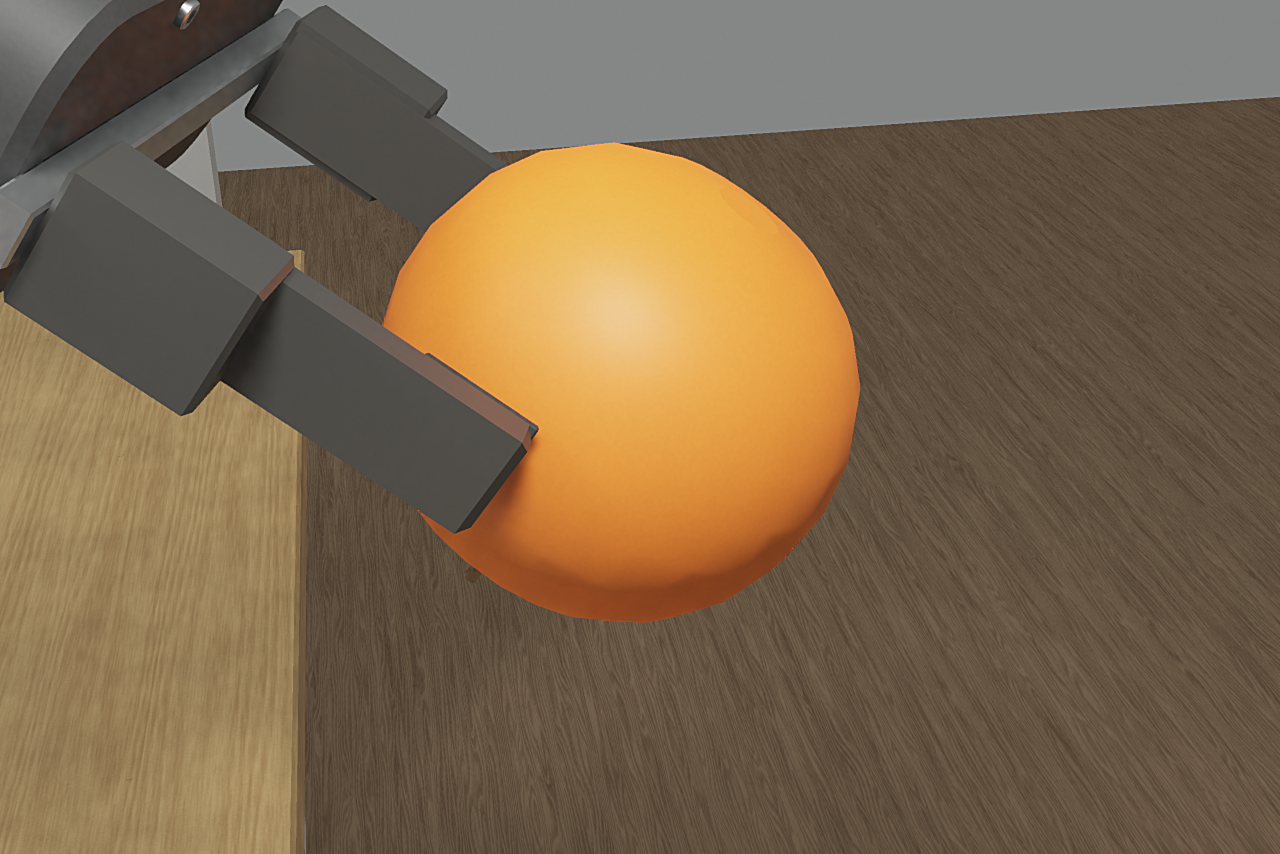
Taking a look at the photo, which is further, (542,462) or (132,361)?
(542,462)

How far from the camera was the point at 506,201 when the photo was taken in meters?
0.269

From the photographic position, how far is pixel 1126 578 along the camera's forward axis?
2.510m

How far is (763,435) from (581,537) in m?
0.032

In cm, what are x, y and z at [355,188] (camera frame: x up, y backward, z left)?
(4.6, -33.0, 5.4)

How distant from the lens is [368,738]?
2203 mm

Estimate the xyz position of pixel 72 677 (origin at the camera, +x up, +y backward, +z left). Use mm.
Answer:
(-104, -720, 237)

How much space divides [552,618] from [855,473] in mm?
633

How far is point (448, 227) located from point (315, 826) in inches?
74.03

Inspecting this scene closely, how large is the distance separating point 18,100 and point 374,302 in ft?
10.937

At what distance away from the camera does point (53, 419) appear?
37.05 inches

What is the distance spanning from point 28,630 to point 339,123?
1.637ft

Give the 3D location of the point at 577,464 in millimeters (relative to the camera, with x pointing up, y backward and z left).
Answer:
(-6, -255, 9)

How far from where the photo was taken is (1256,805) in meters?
2.050

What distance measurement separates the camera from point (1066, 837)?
78.96 inches

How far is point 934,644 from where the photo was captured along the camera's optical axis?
2.368 metres

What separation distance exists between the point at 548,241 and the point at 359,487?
2.589 m

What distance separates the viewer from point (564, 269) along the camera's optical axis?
10.12 inches

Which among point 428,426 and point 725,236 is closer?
point 428,426

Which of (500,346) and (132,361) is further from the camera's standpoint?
(500,346)

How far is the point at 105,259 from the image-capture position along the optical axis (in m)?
0.229
